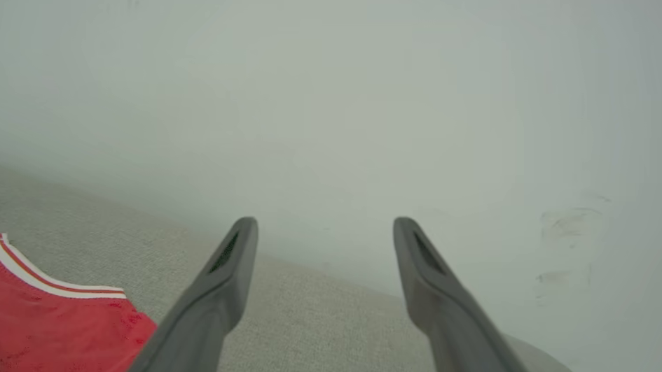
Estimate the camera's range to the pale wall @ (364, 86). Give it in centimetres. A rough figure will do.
The depth is 51 centimetres.

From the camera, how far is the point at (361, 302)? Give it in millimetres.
381 millimetres or so.

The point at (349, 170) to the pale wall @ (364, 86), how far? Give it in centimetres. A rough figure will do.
About 13 centimetres, straight-line.

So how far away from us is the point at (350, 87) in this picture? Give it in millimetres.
About 509 millimetres.

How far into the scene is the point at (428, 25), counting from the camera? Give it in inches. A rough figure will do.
The camera is 19 inches from the point at (428, 25).

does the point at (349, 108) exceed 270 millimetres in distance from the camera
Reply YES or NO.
YES.

